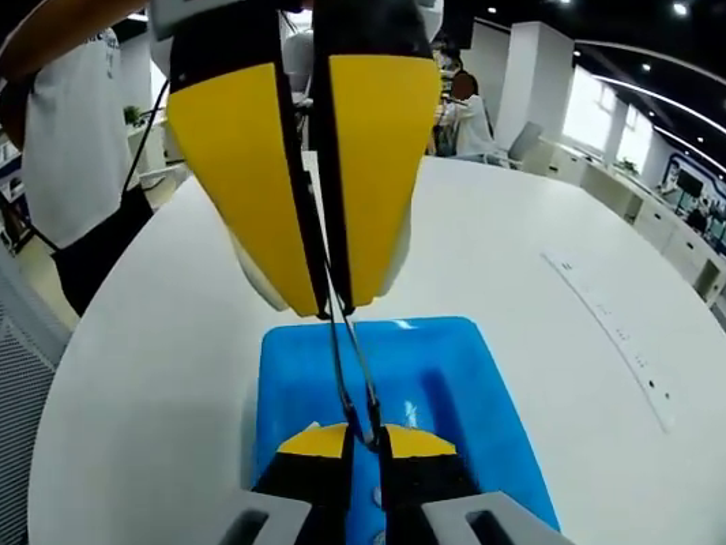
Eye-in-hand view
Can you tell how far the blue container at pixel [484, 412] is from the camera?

Roughly 5.2 inches.

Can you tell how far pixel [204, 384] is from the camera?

Roughly 6.6 inches.

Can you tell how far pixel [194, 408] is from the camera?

Roughly 6.0 inches.

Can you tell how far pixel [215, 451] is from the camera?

Roughly 5.2 inches.

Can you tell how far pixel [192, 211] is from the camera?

Roughly 14.9 inches.

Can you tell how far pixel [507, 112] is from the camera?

Roughly 131.5 inches.

